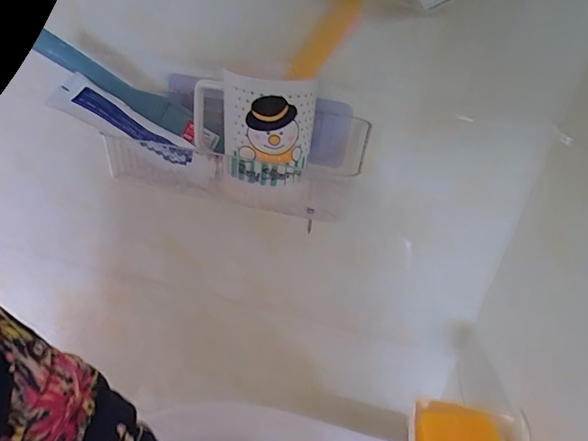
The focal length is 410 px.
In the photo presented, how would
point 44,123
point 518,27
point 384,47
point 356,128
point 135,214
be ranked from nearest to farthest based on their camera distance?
point 518,27 → point 384,47 → point 356,128 → point 44,123 → point 135,214

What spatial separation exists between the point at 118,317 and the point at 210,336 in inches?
5.62

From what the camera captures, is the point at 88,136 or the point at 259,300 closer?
the point at 88,136

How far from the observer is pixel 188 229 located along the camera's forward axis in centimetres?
52.7

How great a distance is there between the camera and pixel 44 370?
27.7cm

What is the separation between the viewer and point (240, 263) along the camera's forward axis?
1.741 feet

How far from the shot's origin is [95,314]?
23.87 inches

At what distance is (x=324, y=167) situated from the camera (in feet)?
1.42

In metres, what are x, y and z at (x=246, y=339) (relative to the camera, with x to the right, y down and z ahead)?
(-0.068, 0.171, 0.583)

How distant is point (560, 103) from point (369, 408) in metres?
0.45

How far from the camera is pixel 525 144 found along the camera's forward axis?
15.23 inches

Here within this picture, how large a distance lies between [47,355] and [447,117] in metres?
0.39

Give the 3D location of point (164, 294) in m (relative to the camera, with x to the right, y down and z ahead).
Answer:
(-0.187, 0.107, 0.585)

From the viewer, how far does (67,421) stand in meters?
0.28

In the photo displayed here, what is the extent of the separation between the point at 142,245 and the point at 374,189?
12.68 inches

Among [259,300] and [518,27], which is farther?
[259,300]

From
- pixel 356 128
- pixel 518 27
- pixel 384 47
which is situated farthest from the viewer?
pixel 356 128

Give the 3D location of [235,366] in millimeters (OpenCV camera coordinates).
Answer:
(-87, 216, 600)

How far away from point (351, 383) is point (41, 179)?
1.621 feet

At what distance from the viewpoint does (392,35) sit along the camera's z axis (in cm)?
33.8

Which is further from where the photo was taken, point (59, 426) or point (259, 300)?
point (259, 300)

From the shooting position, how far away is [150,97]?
41.0 centimetres

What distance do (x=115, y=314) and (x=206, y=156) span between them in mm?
366
